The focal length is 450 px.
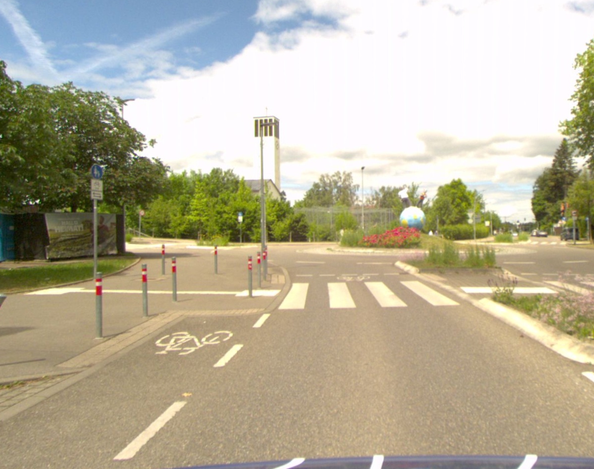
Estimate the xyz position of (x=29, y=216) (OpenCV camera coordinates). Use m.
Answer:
(-10.37, -0.73, 20.58)

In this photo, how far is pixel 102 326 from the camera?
8491 mm

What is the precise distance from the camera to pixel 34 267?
1942 cm

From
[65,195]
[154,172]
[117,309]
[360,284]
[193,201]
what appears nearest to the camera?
[117,309]

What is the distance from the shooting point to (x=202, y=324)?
844cm

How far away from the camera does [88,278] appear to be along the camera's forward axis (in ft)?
49.0

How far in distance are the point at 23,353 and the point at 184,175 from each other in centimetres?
5606

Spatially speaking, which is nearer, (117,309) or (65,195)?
(117,309)

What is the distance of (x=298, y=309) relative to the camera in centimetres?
934

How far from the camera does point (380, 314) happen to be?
8422 millimetres

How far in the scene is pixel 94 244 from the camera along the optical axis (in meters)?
22.0

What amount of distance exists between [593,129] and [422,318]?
4744 cm

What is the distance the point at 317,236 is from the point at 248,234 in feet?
24.4

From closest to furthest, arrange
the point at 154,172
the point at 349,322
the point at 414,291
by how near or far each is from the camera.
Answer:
the point at 349,322
the point at 414,291
the point at 154,172

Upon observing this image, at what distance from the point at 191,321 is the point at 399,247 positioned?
2068 centimetres

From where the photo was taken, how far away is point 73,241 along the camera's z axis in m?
21.1

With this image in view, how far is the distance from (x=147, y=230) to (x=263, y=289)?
45.1m

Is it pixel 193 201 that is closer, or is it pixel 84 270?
pixel 84 270

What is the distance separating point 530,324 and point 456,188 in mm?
60281

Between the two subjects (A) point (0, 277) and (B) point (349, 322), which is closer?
(B) point (349, 322)

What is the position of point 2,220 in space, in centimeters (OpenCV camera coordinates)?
(-1146, -58, 2086)

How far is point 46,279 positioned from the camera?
572 inches

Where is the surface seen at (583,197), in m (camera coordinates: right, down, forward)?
(24.79, -3.20, 34.98)
